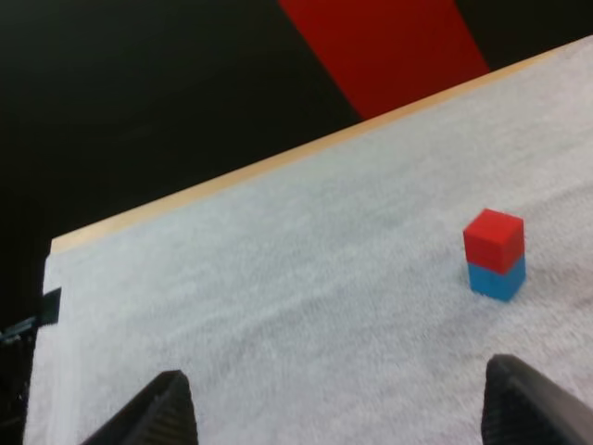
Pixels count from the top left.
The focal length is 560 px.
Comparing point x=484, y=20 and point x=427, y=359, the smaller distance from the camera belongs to point x=427, y=359.
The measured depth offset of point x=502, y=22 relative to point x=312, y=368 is sixty-six centimetres.
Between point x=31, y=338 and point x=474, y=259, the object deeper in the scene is point x=31, y=338.
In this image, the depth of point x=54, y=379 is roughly sixty-two centimetres.
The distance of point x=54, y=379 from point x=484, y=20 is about one hundred five centimetres.
